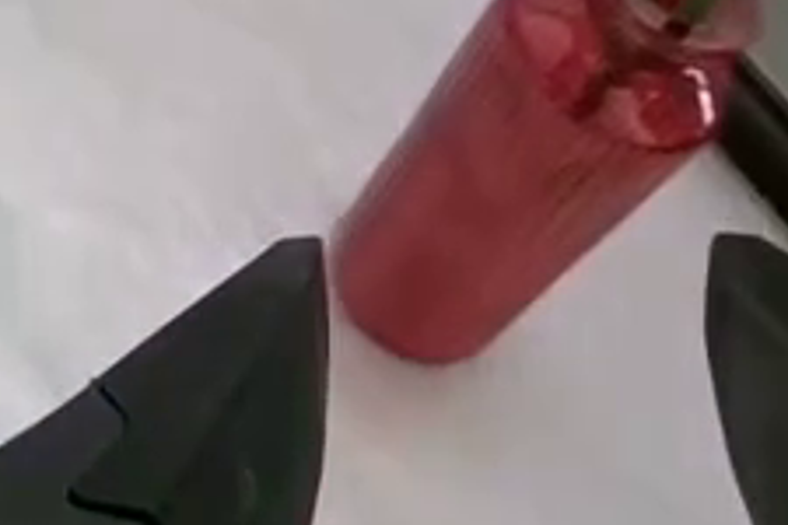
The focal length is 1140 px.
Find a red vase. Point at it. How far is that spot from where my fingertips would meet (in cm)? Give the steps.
Where the fingertips would meet: pixel (529, 287), depth ≈ 10.9 cm
Red vase: pixel (513, 162), depth ≈ 22.2 cm
Ahead = object depth - fingertip depth = 22.2 - 10.9 = 11.3 cm
Right of the fingertips ≈ 0.8 cm
Down from the fingertips ≈ -0.5 cm
Straight-line distance = sqrt(ahead^2 + right^2 + down^2) = sqrt(11.3^2 + 0.8^2 + (-0.5)^2) = 11.3 cm
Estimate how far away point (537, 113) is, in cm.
21.3
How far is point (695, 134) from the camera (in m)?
0.218
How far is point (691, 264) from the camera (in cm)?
35.0
